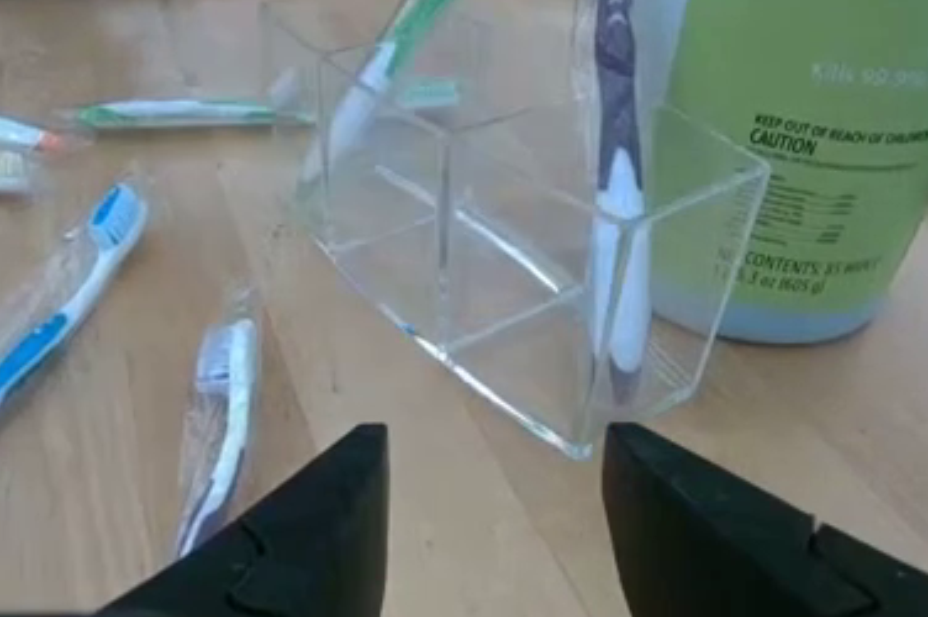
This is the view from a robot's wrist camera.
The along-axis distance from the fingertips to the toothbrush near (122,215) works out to 190 millimeters.
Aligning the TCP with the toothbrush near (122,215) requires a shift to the left.
